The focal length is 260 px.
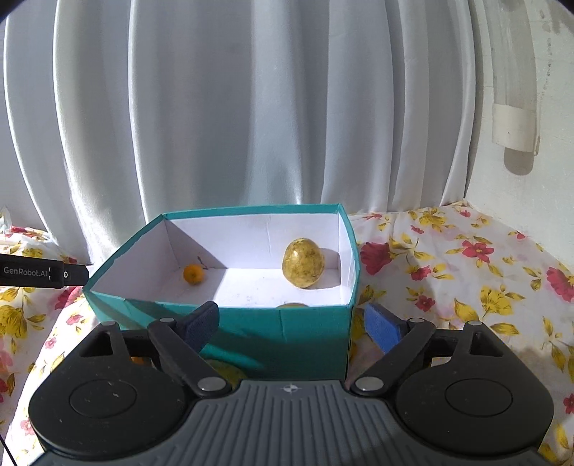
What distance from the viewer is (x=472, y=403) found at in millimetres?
41

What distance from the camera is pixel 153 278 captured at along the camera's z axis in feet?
1.22

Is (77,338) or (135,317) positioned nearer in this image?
(135,317)

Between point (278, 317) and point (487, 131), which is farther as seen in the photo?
point (487, 131)

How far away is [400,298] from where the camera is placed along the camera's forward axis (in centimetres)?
33.2

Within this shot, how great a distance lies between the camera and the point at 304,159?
0.47 meters

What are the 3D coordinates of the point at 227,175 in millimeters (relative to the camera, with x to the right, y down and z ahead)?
(-115, -120, 468)

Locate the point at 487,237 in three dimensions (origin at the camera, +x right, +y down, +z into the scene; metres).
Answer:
(0.400, -0.008, 0.439)

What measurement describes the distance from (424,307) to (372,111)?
0.35 m

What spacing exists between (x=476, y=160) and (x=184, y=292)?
0.68m

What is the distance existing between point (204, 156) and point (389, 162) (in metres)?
0.35

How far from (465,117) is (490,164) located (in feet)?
0.40

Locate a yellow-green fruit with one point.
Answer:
(224, 371)

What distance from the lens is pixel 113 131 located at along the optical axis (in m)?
0.37

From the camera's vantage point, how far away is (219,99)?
1.299 feet

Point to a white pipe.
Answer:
(517, 125)

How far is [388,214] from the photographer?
0.55 meters

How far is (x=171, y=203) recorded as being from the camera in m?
0.46

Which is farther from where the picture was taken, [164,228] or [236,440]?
[164,228]
